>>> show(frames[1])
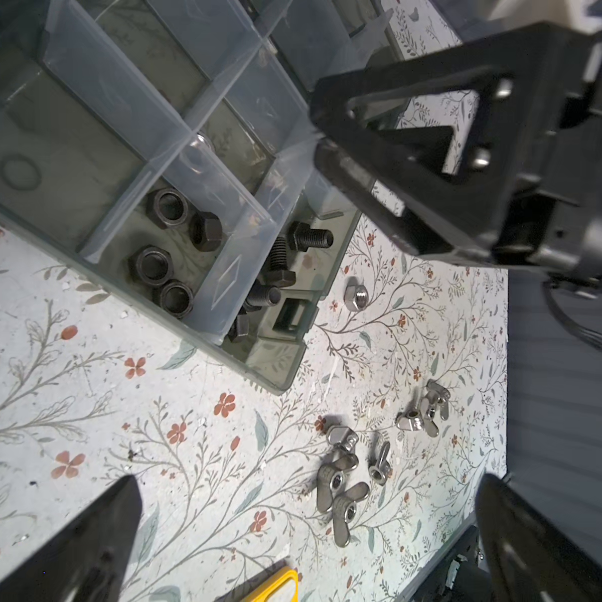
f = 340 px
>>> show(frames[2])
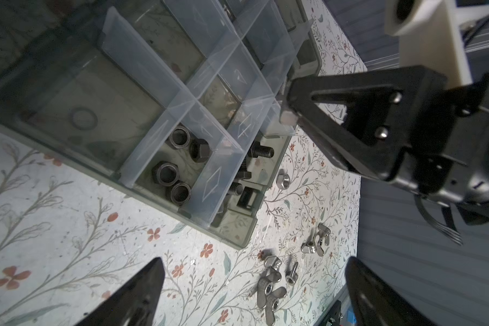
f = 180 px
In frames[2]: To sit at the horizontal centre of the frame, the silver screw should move left.
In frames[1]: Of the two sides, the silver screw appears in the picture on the right.
